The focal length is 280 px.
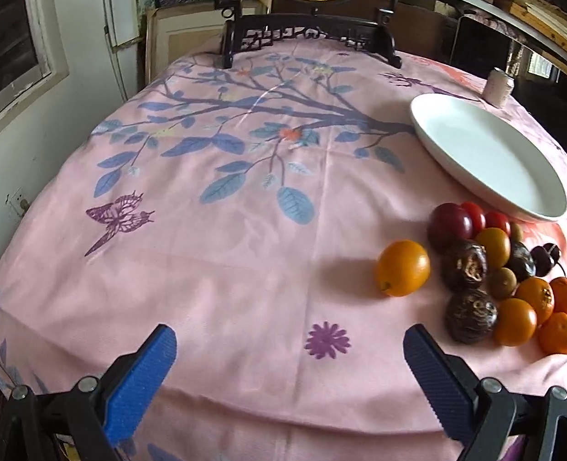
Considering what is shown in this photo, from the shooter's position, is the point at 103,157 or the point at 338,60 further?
the point at 338,60

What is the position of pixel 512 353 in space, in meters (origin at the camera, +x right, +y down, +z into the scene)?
(0.172, 0.090, 0.143)

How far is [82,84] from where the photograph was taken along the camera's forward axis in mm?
882

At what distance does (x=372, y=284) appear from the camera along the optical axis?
18.4cm

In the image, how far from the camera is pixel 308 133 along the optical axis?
29.8cm

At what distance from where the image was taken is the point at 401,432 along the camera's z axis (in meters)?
0.101

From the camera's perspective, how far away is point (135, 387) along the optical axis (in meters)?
0.070

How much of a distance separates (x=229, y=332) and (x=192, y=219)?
9.8 centimetres

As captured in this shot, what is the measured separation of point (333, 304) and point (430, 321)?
70 mm

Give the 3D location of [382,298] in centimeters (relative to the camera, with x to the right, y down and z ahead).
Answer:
(6.6, 4.5, 17.7)

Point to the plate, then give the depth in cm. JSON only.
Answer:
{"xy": [490, 157], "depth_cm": 29.8}

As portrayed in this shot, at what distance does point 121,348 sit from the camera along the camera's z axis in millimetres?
142

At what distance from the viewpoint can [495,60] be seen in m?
0.827

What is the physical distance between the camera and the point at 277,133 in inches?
11.65

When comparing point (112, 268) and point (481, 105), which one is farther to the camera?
point (481, 105)

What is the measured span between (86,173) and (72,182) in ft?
0.063

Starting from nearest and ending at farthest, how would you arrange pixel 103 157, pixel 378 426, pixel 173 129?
pixel 378 426 < pixel 103 157 < pixel 173 129

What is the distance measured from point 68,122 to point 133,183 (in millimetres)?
1099
